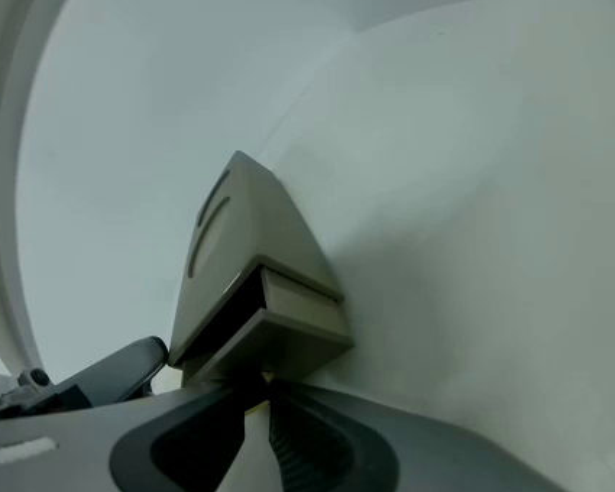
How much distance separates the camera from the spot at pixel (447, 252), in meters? approximately 0.101 meters
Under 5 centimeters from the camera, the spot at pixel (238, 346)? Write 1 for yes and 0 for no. 0
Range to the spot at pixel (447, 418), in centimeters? approximately 6.6 centimeters
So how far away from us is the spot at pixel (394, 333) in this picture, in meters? approximately 0.102 meters
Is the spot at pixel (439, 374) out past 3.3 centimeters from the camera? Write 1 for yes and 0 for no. 1
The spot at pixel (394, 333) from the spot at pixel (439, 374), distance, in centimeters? approximately 2.9 centimeters
